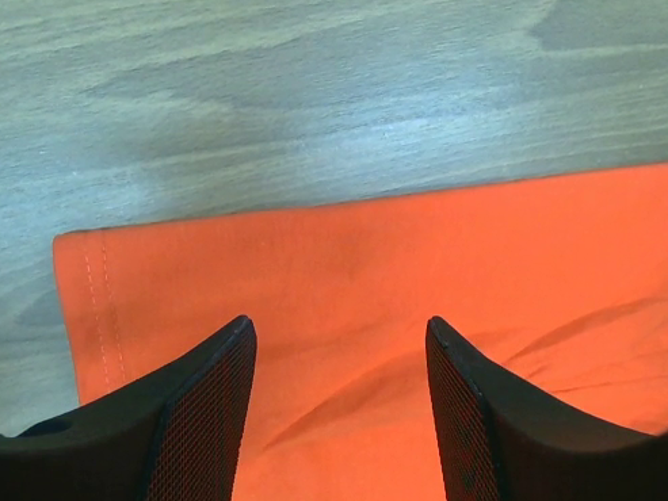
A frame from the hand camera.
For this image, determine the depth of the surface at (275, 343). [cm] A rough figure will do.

Estimated at 23 centimetres.

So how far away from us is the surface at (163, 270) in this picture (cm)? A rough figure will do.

21 centimetres from the camera.

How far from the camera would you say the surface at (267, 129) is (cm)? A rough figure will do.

Its depth is about 22 centimetres.

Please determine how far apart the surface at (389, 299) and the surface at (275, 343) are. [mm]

My estimate is 54 millimetres.

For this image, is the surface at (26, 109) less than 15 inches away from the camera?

yes

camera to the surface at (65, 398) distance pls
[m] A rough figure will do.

That's 0.21 metres.

